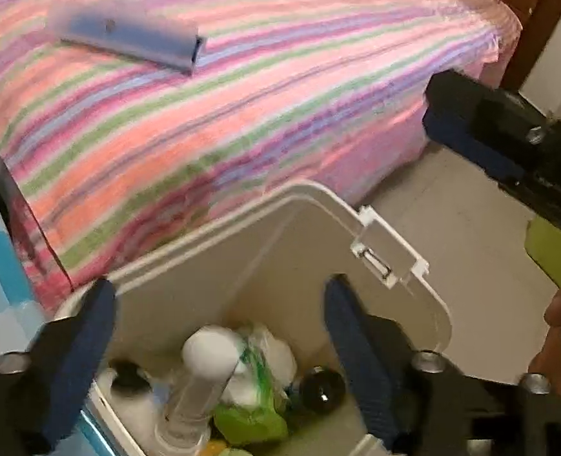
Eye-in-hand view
[request] Distance of the striped pink cover at pixel (248, 85) from the lens? Measure in cm. Return JSON.
[reply] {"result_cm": 35.7}
[request] Can you see a dark ball? Return JSON.
[reply] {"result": true}
[request] Along the viewing direction, how far away is the spot at pixel (476, 350)? Measure in cm. Return JSON.
[reply] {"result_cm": 82.1}
[request] So which is further, the spot at pixel (362, 101) or the spot at pixel (510, 141)? Return JSON.
[reply] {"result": "spot at pixel (362, 101)"}
[request] What distance separates the pale blue case from the camera? Measure in cm. Return JSON.
[reply] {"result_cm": 29.8}
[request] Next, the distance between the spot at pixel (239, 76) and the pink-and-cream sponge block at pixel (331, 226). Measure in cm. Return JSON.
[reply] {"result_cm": null}
